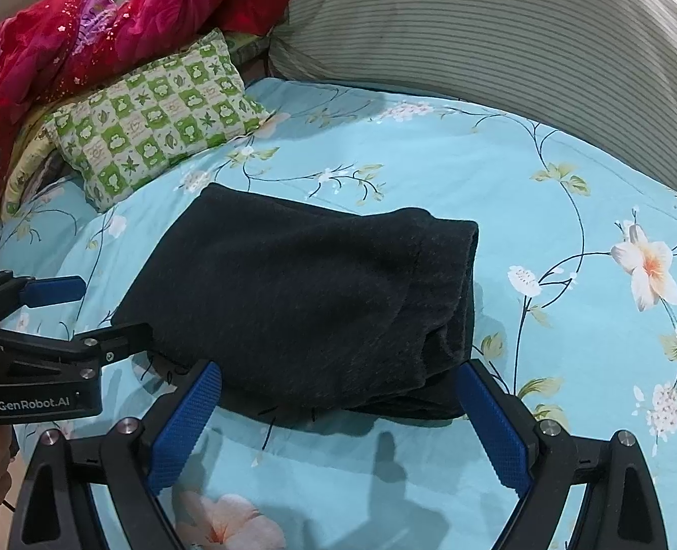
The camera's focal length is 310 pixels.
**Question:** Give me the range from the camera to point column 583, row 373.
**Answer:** 160mm

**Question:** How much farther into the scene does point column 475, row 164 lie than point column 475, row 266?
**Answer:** 70mm

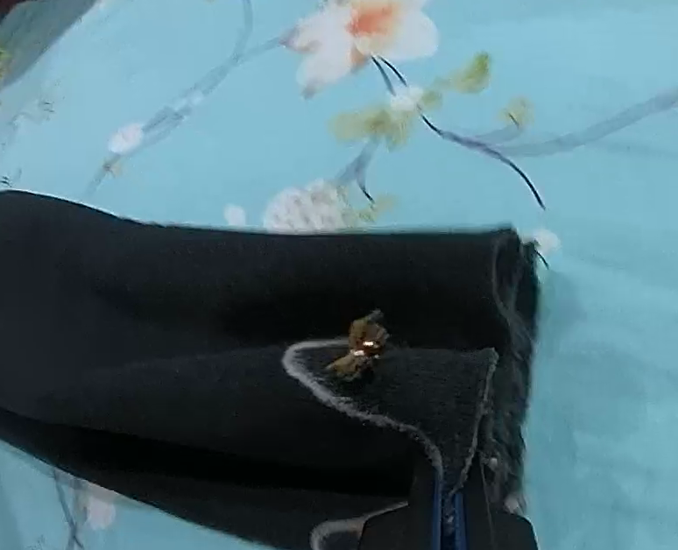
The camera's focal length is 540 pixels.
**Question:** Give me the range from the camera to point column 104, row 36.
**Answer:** 423mm

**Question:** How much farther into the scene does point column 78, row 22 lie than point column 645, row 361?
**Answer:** 342mm

